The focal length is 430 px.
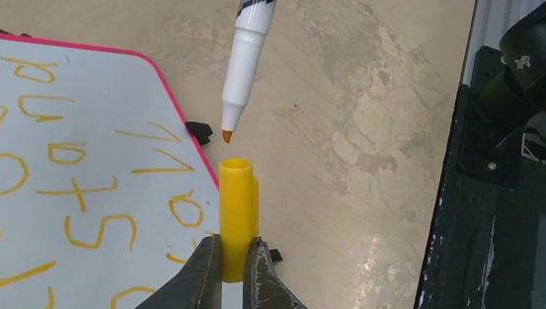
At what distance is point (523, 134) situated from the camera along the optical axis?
524 mm

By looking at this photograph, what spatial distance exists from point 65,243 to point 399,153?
366 mm

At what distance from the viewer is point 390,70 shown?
554 millimetres

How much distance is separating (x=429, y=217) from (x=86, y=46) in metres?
0.396

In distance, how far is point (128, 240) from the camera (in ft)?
1.031

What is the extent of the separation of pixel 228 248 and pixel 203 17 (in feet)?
1.516

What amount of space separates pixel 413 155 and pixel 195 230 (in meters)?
0.276

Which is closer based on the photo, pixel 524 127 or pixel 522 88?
pixel 522 88

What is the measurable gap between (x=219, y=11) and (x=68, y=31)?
18.6 centimetres

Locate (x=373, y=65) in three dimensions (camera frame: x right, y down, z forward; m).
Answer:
(0.128, -0.112, 0.553)

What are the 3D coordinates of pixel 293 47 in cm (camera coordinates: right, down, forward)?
(2.6, -13.4, 54.6)

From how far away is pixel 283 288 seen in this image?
0.098 meters

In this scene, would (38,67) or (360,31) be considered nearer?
(38,67)

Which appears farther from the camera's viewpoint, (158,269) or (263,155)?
(263,155)

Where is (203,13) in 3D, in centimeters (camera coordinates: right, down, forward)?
(-8.9, -17.9, 54.9)

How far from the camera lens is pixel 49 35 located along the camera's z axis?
497 millimetres

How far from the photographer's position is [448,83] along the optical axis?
56.0 centimetres

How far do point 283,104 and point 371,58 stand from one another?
0.142 meters

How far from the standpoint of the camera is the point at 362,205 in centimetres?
46.0

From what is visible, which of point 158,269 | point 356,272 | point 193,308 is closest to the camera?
point 193,308

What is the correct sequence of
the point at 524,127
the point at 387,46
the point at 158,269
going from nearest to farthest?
the point at 158,269 → the point at 524,127 → the point at 387,46

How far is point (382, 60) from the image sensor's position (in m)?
0.560

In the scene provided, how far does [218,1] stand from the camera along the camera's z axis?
1.845 ft
